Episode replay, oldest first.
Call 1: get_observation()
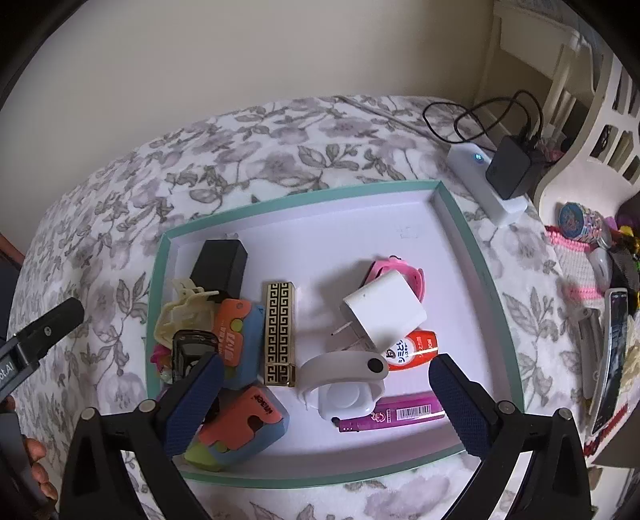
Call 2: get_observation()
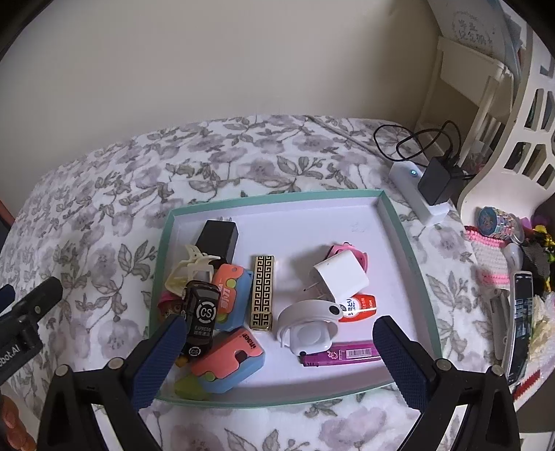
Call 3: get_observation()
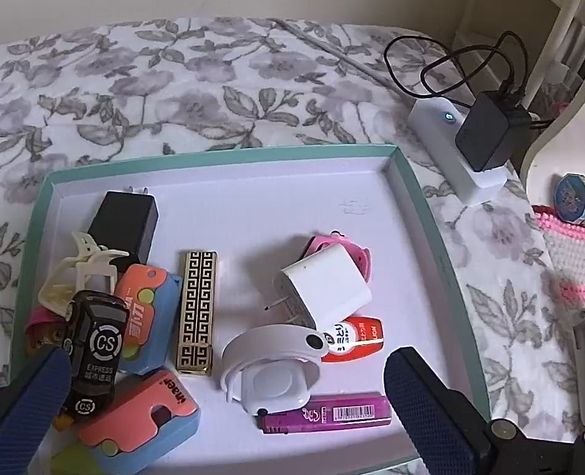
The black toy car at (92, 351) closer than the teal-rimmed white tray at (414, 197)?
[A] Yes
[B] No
[A] Yes
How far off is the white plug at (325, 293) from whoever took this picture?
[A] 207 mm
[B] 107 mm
[A] 207 mm
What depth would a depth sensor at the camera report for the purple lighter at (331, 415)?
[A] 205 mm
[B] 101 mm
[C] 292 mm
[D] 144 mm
[A] 205 mm
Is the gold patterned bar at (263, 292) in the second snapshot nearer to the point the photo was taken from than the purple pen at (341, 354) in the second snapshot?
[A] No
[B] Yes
[A] No
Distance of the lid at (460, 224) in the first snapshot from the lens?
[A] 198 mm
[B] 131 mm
[A] 198 mm
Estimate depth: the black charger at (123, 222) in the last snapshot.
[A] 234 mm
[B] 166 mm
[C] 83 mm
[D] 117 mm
[A] 234 mm
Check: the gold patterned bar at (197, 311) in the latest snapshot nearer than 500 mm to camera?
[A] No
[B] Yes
[B] Yes
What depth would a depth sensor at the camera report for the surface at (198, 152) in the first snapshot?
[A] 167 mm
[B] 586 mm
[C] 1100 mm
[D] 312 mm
[D] 312 mm
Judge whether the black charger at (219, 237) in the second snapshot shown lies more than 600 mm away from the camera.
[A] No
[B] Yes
[A] No
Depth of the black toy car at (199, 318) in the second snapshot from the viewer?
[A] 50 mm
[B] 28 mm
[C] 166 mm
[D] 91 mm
[C] 166 mm
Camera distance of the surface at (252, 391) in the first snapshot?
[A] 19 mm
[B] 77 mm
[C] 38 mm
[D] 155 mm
[D] 155 mm
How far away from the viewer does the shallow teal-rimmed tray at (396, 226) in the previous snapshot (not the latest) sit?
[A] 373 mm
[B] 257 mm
[B] 257 mm
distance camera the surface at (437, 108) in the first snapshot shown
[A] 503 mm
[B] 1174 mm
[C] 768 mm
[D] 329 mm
[D] 329 mm
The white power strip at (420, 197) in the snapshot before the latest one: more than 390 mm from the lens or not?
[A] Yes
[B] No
[B] No
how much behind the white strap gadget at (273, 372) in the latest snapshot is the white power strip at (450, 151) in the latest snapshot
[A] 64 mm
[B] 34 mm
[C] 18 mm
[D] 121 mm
[D] 121 mm
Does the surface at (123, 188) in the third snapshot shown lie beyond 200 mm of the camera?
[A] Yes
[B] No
[A] Yes
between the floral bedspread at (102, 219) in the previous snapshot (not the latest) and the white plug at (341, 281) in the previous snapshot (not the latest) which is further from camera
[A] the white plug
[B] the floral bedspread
[B] the floral bedspread
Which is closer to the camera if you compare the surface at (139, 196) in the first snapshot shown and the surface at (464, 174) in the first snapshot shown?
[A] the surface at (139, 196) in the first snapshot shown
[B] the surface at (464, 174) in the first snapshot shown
[B] the surface at (464, 174) in the first snapshot shown
